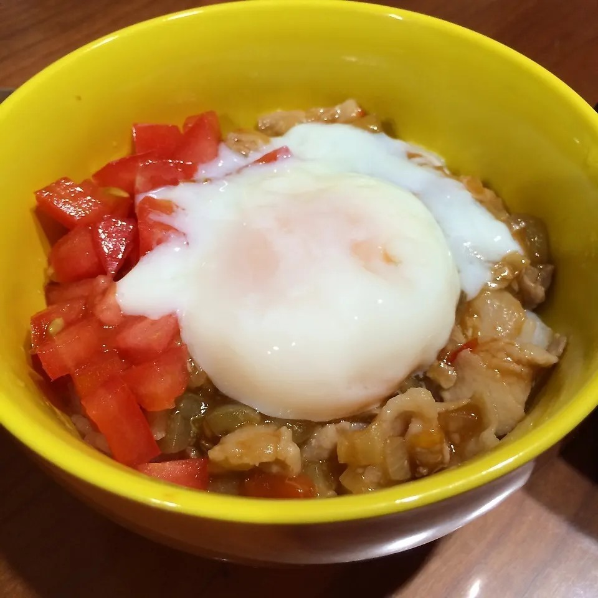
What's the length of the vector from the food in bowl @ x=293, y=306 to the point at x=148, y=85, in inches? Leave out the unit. 3.2
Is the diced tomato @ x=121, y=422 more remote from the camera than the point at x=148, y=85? No.
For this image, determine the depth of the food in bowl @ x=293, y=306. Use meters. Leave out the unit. 0.221
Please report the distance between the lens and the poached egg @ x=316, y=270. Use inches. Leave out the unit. 8.9
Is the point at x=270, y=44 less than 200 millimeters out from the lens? No.
